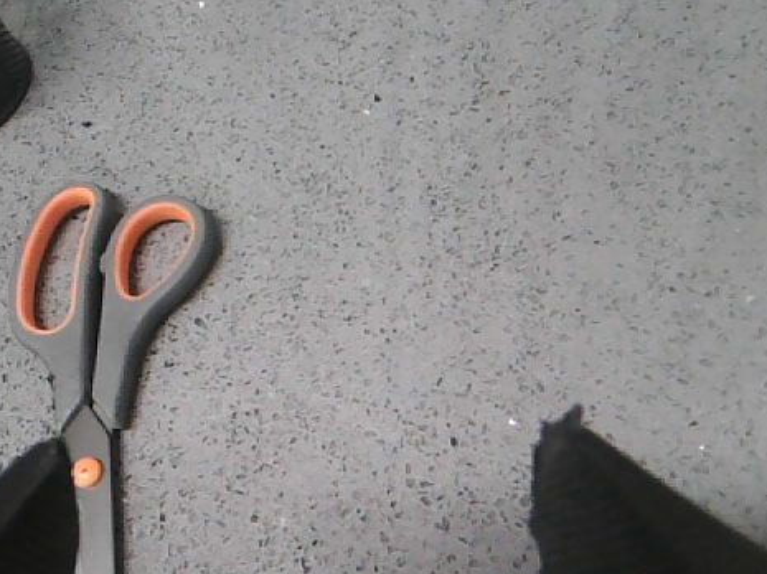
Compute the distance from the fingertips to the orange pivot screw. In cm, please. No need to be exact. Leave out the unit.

17

